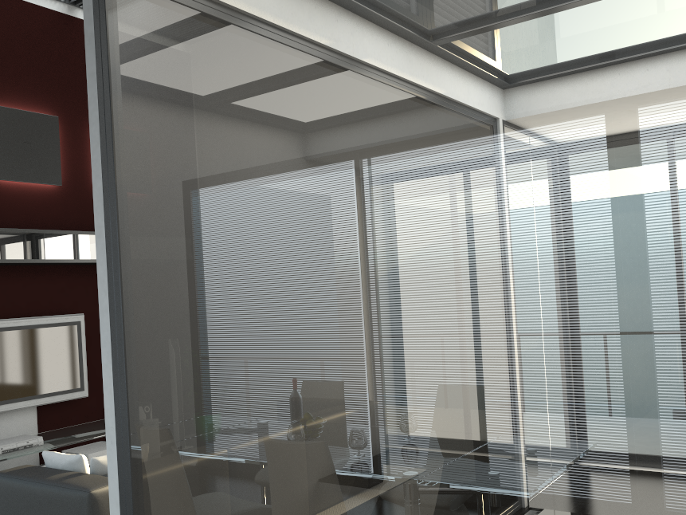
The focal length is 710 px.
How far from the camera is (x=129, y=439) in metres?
2.14

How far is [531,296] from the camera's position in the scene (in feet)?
4.68

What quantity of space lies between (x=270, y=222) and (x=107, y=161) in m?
0.69

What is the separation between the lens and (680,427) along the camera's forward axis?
1.27 meters

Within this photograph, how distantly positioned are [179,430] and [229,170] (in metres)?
0.76

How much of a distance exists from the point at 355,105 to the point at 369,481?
88 cm

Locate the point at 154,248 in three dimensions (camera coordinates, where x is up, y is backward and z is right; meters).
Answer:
(0.03, -2.08, -0.56)

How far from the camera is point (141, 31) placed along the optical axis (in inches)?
83.0

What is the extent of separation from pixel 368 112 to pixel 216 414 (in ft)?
3.00

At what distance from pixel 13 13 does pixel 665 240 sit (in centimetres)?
690

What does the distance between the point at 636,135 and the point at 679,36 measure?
183mm

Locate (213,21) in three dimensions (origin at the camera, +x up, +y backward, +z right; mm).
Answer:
(642, -1936, -351)

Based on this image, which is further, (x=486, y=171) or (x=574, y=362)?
(x=486, y=171)

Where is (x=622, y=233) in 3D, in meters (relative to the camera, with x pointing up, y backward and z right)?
(0.05, -1.33, 0.52)

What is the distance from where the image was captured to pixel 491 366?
4.83 feet

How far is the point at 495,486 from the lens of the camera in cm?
147

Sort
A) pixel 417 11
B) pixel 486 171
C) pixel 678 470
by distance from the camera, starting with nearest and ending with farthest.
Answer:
pixel 678 470 < pixel 486 171 < pixel 417 11

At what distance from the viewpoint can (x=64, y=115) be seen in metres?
7.03

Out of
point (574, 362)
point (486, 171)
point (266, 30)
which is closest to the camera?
point (574, 362)

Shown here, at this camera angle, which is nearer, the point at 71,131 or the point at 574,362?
the point at 574,362

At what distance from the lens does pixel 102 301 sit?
2209 mm

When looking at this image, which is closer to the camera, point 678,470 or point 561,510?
point 678,470

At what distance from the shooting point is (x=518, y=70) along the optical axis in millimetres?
1444
